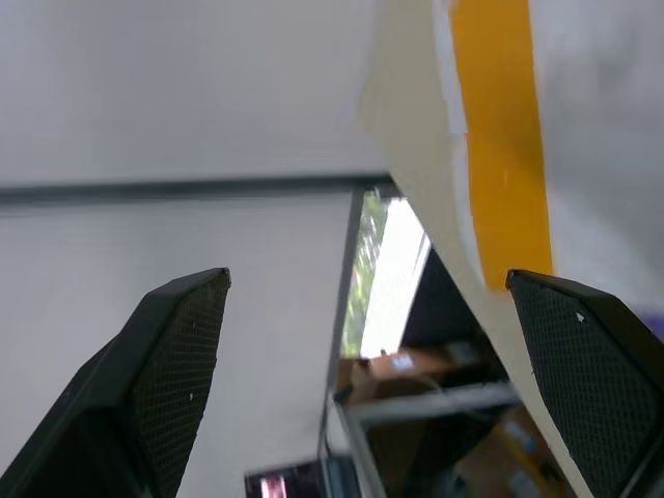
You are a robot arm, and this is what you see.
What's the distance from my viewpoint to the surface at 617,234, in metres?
0.127 metres
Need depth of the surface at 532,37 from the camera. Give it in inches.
6.1 inches
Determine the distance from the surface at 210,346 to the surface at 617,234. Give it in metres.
0.125 metres
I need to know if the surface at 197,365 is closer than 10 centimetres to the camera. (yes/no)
Yes
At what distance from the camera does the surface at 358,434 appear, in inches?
37.2 inches
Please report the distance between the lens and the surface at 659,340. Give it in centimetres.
6.6 centimetres
